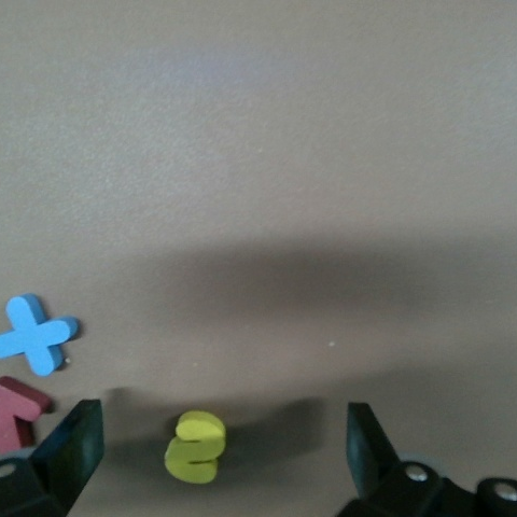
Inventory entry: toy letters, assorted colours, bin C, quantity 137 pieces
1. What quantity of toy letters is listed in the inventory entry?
137 pieces
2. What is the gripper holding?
Nothing, its jaws are open.
3. In tool terms, how much left/right and up/down until the tool tip points at the yellow letter located at (x=195, y=444)? Measure in centimeters. No need to be exact. Don't use digits.
Left by one centimetre / down by one centimetre.
4. For this image, determine the depth of the yellow letter located at (x=195, y=444). Measure in centimeters. No need to be exact. Don't use digits.
Fifteen centimetres.
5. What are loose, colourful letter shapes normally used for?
They are normally used to help children learn letters and spell words.
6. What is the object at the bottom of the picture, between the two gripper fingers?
It is a small yellow piece shaped like the letter S.
